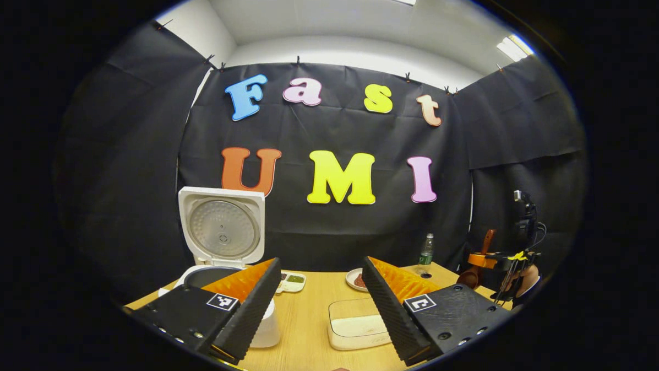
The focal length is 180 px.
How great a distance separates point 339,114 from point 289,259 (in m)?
0.892

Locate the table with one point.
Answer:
(307, 335)

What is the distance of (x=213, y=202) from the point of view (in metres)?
0.355

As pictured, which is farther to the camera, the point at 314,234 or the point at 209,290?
the point at 314,234

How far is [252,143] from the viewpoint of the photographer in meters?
0.812

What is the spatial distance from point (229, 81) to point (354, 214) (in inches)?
46.15

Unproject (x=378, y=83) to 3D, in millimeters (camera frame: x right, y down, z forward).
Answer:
(314, -740, 917)

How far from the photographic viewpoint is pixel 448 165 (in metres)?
0.915

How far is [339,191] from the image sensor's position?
2.795ft

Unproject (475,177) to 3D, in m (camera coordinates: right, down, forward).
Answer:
(0.974, -0.058, 0.865)

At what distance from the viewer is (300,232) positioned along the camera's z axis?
80.4 centimetres

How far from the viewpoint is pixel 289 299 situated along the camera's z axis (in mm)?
461

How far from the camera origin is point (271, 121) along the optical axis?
833 mm

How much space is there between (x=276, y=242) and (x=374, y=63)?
56.73 inches

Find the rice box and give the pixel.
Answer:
[357,326]

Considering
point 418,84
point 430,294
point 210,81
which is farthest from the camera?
point 418,84

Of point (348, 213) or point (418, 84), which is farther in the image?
point (418, 84)

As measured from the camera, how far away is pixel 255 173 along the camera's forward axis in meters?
0.801

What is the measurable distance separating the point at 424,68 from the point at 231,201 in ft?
5.600

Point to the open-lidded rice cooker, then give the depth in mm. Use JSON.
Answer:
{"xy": [222, 241], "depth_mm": 373}
